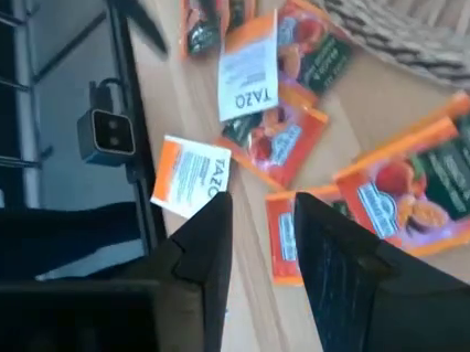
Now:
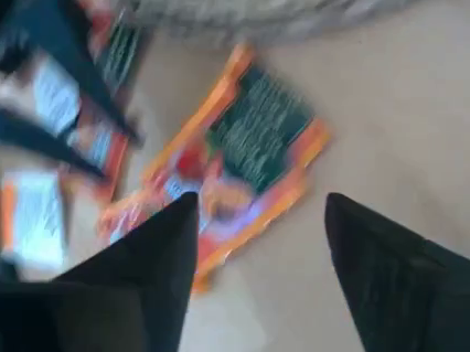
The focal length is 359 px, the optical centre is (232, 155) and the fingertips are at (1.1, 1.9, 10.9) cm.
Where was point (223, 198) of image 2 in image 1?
[417, 214]
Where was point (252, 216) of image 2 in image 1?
[444, 235]
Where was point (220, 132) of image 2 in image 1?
[427, 160]
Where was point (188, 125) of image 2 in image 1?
[393, 145]
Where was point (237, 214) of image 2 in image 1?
[428, 231]
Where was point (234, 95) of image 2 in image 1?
[451, 132]
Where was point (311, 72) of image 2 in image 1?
out of view
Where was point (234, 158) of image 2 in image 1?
[438, 184]
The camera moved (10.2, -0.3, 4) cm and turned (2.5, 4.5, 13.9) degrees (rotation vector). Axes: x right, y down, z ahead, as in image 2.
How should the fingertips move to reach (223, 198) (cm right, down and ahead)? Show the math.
In image 1: (417, 214)
Lens distortion: small
Without the rotation = (417, 214) rotated by (-2.5, -4.5, -13.9) degrees = (394, 186)
Parallax in x = 394 − 223 = 171 px
Pixels from centre = 394 − 232 = 162 px
Depth = (focal length × move right − pixels from centre × move ahead) / parallax = (359 × 10.2 − 162 × 4) / 171 = (3661.8 − 648) / 171 = 3013.8 / 171 = 17.6 cm
Right of the camera = (x − centre x) × depth / focal length = (223 − 232) × 17.6 / 359 = -0.4 cm
Down from the camera = (y − centre y) × depth / focal length = (198 − 155) × 17.6 / 359 = 2.1 cm
Offset = (right, down, depth) − fingertips = (-0.4, 2.1, 17.6) − (1.1, 1.9, 10.9) = (-1.5, 0.2, 6.7) cm
Would closing now pinch that exact spot? no
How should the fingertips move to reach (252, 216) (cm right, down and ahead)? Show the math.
In image 1: (444, 235)
Lens distortion: small
Without the rotation = (444, 235) rotated by (-2.5, -4.5, -13.9) degrees = (423, 199)
Parallax in x = 423 − 252 = 171 px
Pixels from centre = 423 − 232 = 191 px
Depth = (focal length × move right − pixels from centre × move ahead) / parallax = (359 × 10.2 − 191 × 4) / 171 = (3661.8 − 764) / 171 = 2897.8 / 171 = 16.9 cm
Right of the camera = (x − centre x) × depth / focal length = (252 − 232) × 16.9 / 359 = 0.9 cm
Down from the camera = (y − centre y) × depth / focal length = (216 − 155) × 16.9 / 359 = 2.9 cm
Offset = (right, down, depth) − fingertips = (0.9, 2.9, 16.9) − (1.1, 1.9, 10.9) = (-0.2, 1.0, 6.0) cm
Would closing now pinch that exact spot? no
